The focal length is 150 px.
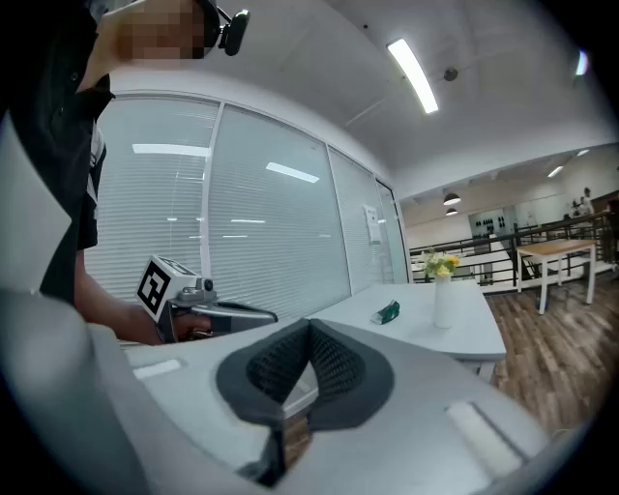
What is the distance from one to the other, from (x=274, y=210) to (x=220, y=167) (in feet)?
1.466

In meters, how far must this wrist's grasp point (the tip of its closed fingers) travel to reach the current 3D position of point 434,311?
0.734

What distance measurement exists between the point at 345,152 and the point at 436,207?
422.4 centimetres

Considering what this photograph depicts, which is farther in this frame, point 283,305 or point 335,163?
point 335,163

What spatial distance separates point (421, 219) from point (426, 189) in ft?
7.893

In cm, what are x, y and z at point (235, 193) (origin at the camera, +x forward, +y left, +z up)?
(80.3, 46.0, 33.0)

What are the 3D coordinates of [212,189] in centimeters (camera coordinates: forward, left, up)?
(71.5, 56.9, 33.5)

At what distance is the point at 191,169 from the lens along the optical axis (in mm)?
637

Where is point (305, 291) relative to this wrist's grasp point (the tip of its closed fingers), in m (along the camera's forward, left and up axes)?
(0.898, 0.033, -0.256)

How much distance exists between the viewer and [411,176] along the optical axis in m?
2.583

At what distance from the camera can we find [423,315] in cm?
61.8

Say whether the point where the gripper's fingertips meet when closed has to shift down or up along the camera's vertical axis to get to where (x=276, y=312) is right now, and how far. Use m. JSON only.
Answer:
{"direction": "down", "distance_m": 0.349}

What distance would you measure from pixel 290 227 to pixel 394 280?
6.168ft

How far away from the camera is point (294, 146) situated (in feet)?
3.907

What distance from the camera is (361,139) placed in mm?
2352

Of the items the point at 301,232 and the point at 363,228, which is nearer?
the point at 301,232

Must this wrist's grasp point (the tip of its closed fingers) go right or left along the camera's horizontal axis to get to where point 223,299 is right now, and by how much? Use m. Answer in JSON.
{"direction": "left", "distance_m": 0.449}

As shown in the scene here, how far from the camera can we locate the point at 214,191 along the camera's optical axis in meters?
0.722

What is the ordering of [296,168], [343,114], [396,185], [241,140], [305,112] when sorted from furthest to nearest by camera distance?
[396,185], [343,114], [305,112], [296,168], [241,140]

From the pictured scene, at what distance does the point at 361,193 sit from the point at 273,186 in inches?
50.06

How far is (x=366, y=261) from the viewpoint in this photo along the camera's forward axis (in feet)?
5.140

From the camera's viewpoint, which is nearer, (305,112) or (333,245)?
(333,245)

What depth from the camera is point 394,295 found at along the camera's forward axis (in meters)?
1.062

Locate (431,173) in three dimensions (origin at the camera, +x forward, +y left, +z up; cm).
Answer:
(224.4, -243.6, 150.0)

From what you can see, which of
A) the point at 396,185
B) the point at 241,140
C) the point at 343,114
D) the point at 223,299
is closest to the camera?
the point at 223,299

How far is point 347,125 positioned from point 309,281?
8.812ft

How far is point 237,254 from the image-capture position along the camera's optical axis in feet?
2.505
